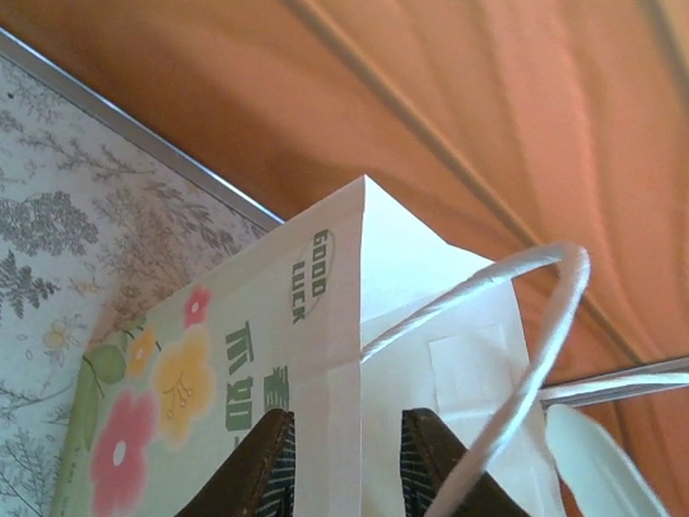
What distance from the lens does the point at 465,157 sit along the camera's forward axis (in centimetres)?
50.2

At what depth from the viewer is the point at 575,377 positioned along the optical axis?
0.90m

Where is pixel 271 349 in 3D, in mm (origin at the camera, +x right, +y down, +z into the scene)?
(-28, 35, 191)

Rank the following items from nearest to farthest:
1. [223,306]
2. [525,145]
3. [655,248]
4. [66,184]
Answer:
[223,306] < [66,184] < [525,145] < [655,248]

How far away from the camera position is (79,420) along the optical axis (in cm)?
30.2

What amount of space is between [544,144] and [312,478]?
0.43 metres

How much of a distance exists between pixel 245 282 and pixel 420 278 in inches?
3.14

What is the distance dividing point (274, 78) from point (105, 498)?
0.34 metres

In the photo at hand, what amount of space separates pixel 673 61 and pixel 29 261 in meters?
0.52

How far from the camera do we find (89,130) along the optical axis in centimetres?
40.8

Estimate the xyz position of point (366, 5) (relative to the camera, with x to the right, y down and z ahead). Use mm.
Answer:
(17, -195, 382)

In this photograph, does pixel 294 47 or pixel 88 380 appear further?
pixel 294 47

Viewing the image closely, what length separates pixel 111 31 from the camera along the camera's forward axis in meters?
0.40

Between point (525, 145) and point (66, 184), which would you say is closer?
point (66, 184)

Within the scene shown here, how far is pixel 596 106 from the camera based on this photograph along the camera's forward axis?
1.455ft

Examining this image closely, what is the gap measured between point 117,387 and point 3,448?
0.08 m

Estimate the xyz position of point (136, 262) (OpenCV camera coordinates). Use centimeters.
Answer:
(-16.7, 0.4, 39.8)

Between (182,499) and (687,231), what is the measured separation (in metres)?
0.60

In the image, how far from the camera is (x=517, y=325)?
0.24 m

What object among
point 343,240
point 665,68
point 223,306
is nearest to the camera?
point 343,240

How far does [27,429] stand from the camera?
0.30 metres

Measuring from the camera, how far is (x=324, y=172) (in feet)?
1.72

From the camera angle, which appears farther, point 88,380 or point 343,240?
point 88,380
